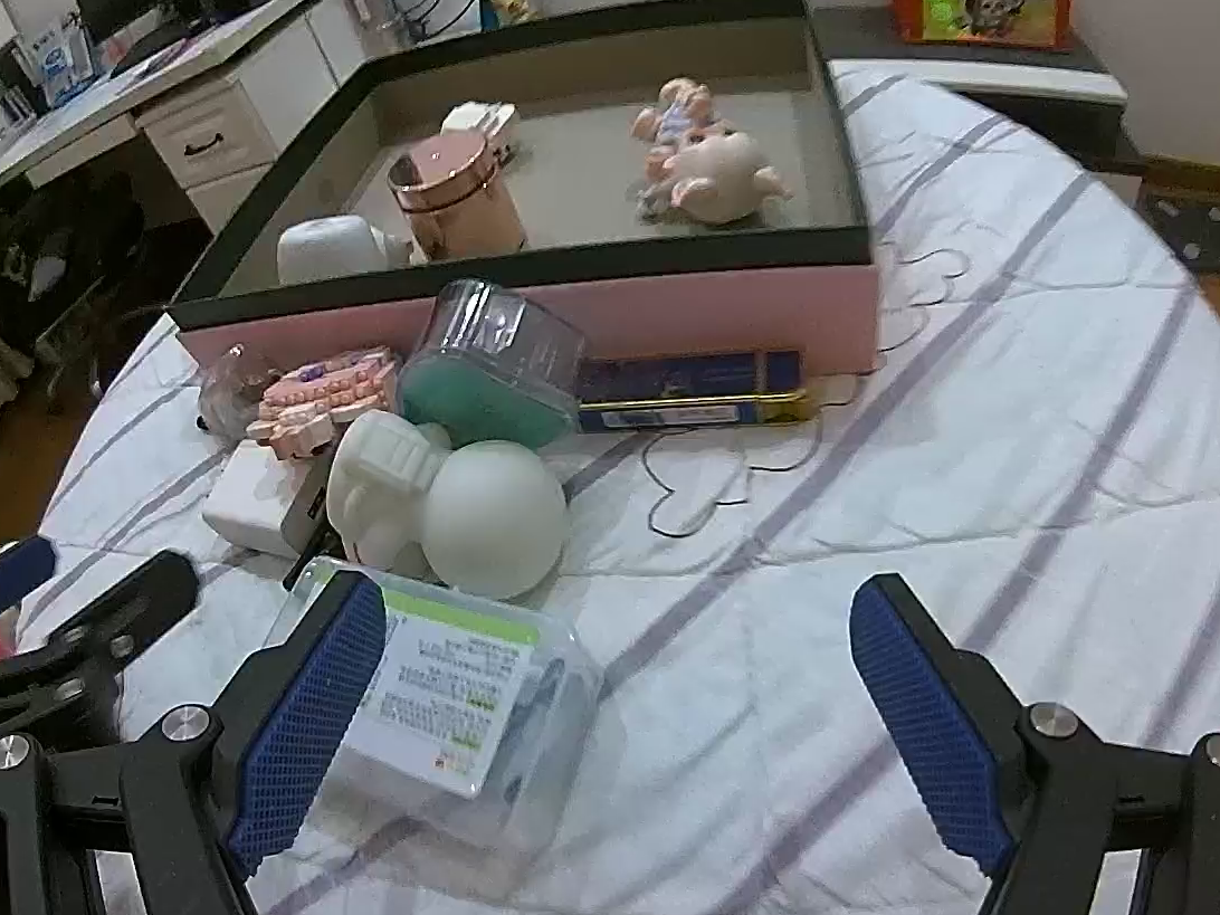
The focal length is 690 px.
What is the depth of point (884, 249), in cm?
24.9
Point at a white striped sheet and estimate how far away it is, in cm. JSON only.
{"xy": [963, 419], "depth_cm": 19.4}
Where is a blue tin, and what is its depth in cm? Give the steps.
Position in the image: (695, 391)
Endpoints: (692, 354), (695, 426)
Apparent size = sqrt((695 - 692)^2 + (426 - 354)^2) = 72 px
True size: about 2.3 cm
Distance = focal length * true size / apparent size = 690 * 2.3 / 72 = 22.0 cm
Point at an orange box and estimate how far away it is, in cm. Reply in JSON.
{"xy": [980, 6], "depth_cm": 90.6}
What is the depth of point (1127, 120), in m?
1.13
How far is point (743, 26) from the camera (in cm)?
33.5
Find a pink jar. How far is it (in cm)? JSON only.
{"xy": [460, 201], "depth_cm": 26.1}
